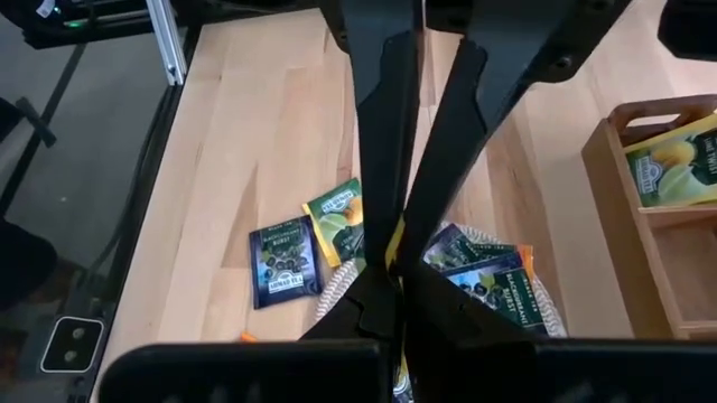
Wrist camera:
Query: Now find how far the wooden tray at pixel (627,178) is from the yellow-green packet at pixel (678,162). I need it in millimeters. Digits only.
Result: 39
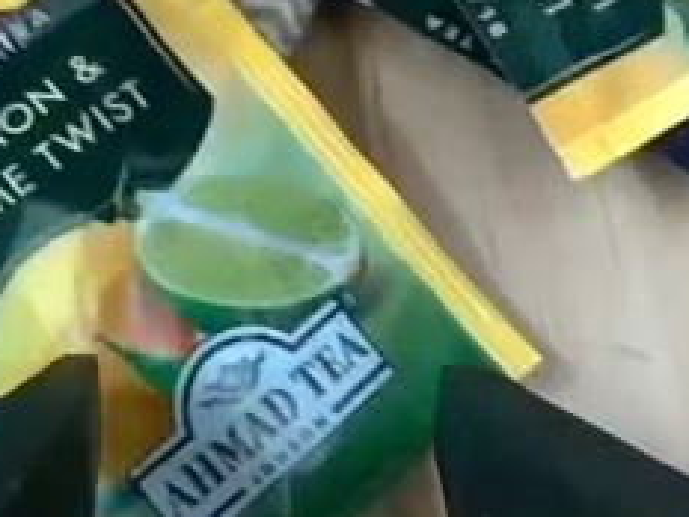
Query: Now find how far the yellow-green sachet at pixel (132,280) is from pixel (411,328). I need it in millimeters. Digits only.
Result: 35
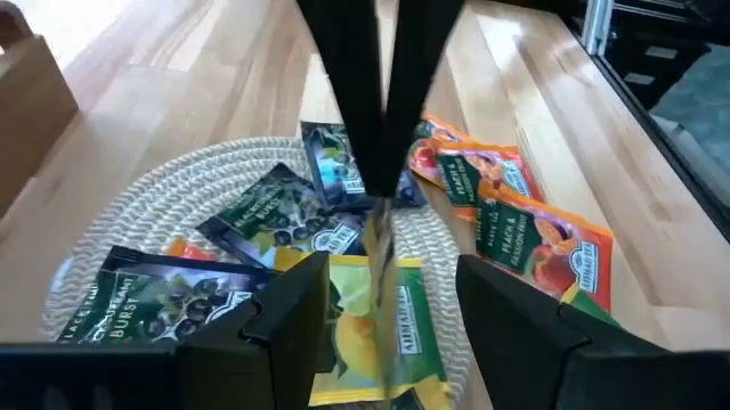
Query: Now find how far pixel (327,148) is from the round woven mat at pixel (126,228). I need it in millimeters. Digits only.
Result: 119
